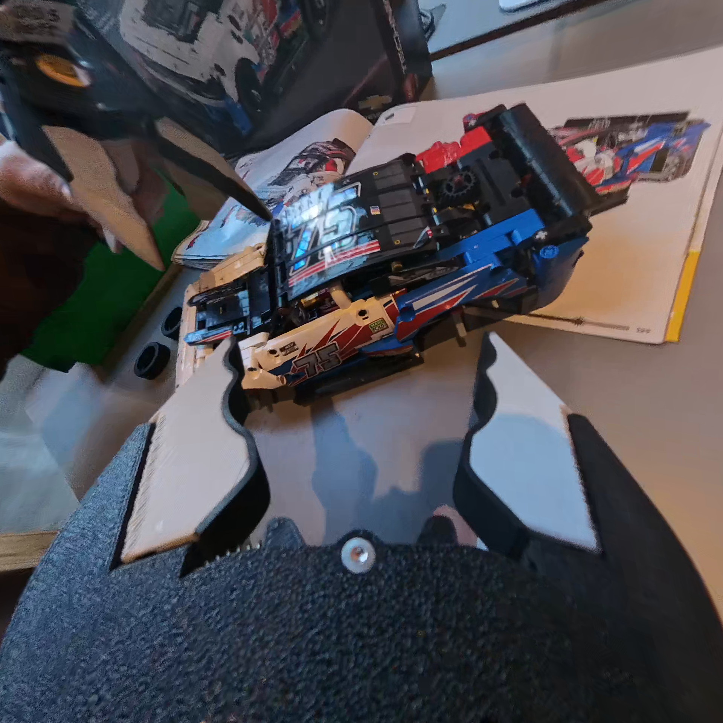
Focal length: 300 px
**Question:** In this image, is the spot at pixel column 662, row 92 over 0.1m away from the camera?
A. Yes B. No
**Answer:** A

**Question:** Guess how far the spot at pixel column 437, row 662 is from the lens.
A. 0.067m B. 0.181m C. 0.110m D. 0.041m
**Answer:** D

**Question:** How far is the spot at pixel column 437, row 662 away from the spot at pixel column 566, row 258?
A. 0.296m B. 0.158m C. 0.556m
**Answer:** B

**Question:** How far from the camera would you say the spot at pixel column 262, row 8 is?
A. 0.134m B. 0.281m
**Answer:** B

